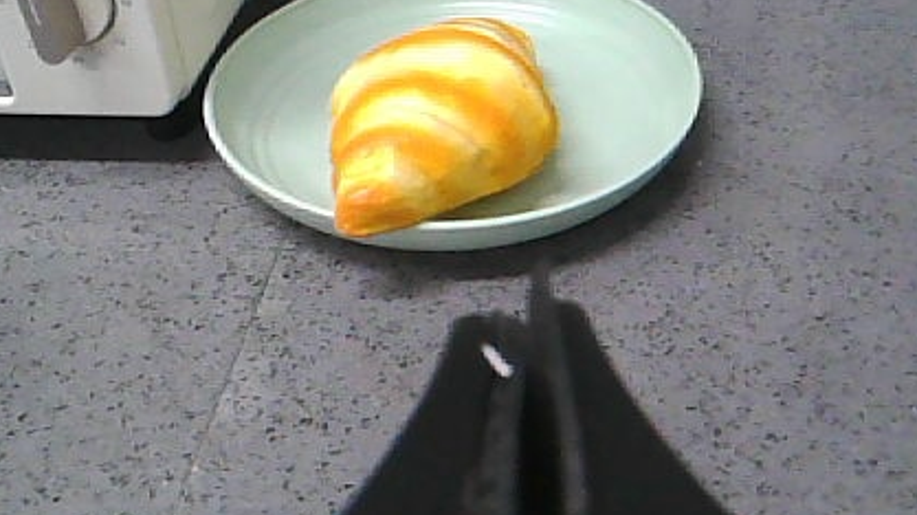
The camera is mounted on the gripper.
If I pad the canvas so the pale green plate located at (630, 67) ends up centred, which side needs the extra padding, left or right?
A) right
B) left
A
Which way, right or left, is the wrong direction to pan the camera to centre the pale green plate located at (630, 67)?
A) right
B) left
B
